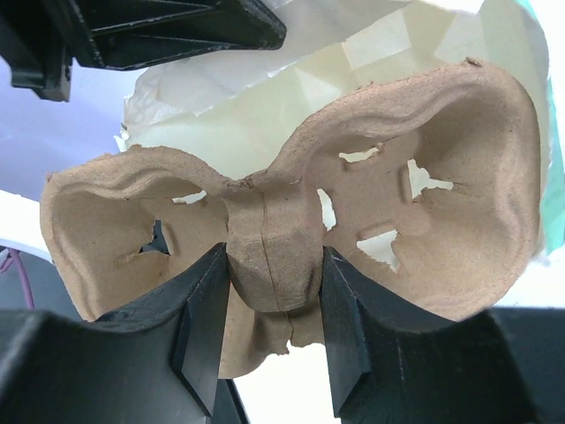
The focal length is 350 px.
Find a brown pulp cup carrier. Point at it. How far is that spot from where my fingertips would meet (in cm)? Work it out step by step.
Where the fingertips would meet: pixel (273, 254), depth ≈ 14.9 cm
Brown pulp cup carrier: pixel (462, 118), depth ≈ 12.8 cm
Ahead = object depth − fingertip depth = 12.8 − 14.9 = -2.1 cm
Right of the fingertips ≈ 7.0 cm
Down from the fingertips ≈ -5.3 cm
Distance = √(ahead² + right² + down²) = √((-2.1)² + 7.0² + (-5.3)²) = 9.0 cm
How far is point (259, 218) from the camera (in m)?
0.125
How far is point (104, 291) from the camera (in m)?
0.143
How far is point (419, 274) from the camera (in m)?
0.148
